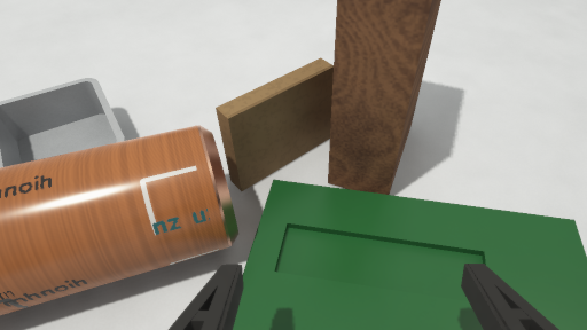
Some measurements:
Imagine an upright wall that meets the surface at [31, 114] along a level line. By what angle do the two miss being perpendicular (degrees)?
90 deg.
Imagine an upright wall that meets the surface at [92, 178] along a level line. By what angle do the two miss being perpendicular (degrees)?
12 deg.
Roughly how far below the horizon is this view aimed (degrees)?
46 deg.
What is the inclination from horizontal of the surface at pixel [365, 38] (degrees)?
90 deg.
